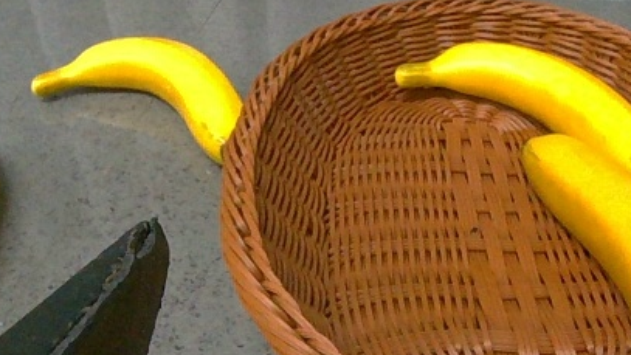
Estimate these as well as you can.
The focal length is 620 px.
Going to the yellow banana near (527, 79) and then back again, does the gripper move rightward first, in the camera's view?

yes

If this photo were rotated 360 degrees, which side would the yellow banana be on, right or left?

right

